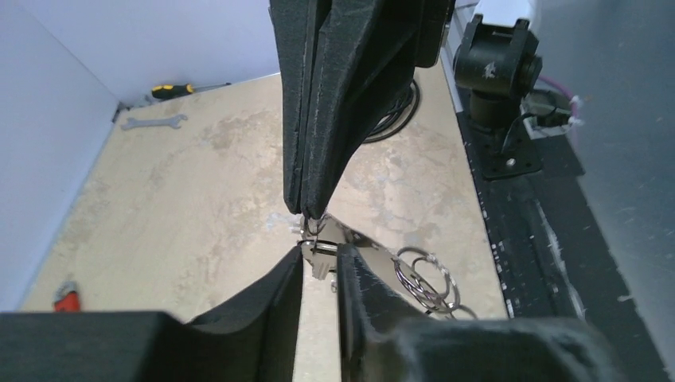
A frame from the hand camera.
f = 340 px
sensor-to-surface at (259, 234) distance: 19in
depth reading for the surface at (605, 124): 17in
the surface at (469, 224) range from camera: 16in
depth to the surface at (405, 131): 21in
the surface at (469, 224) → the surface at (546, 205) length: 4in
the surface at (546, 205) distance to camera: 16in
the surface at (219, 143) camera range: 25in
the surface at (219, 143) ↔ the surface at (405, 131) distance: 13in
